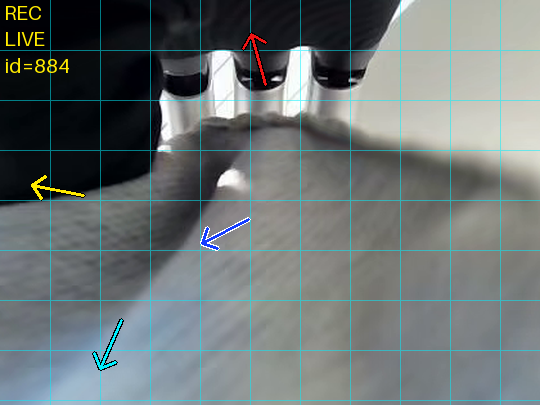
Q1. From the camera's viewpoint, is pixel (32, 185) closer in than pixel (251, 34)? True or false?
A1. True.

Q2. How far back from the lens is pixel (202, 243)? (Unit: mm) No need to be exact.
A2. 83 millimeters.

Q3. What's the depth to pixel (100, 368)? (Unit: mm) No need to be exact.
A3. 71 millimeters.

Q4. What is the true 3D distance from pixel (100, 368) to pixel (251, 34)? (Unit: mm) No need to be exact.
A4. 74 millimeters.

